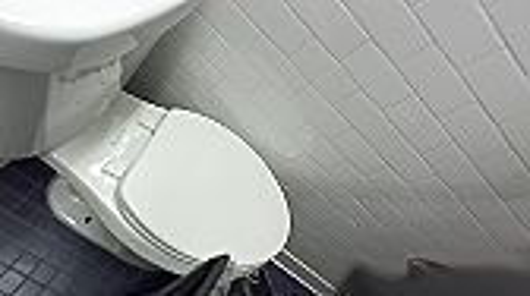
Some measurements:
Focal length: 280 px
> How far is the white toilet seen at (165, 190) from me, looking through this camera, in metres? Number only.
0.601
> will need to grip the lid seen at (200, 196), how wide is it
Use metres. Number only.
0.402
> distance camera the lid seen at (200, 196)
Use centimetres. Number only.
64.8
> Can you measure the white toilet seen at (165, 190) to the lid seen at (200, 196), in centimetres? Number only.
8.2
